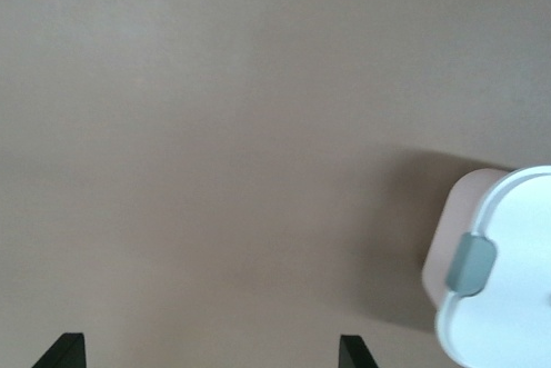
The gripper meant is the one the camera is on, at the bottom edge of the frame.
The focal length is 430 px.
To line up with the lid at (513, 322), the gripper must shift right.
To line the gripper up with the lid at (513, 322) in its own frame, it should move 0.305 meters right and 0.101 meters down.
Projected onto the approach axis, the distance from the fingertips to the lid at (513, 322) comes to 0.287 meters.
